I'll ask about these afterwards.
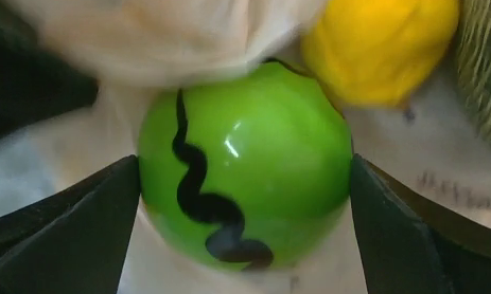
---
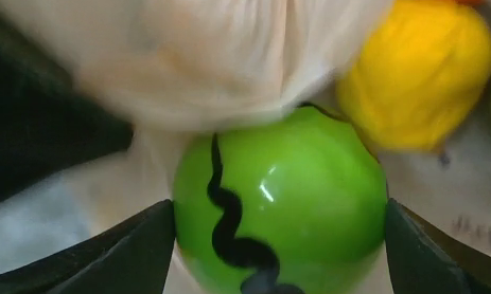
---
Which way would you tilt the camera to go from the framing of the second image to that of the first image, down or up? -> down
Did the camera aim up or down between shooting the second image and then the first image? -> down
